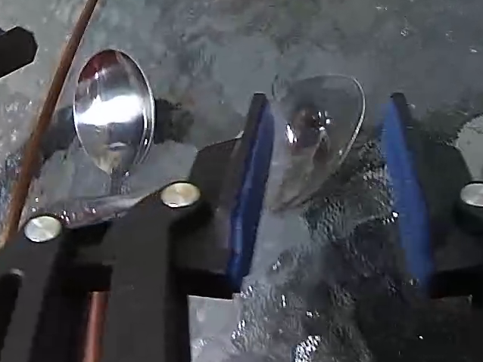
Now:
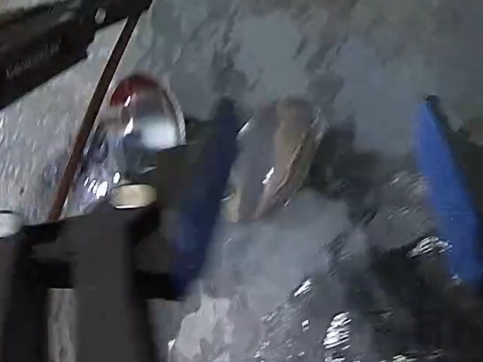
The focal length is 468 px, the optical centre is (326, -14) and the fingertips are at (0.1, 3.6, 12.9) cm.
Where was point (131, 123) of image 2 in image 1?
[98, 97]
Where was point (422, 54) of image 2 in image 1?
[383, 43]
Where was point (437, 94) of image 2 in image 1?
[402, 90]
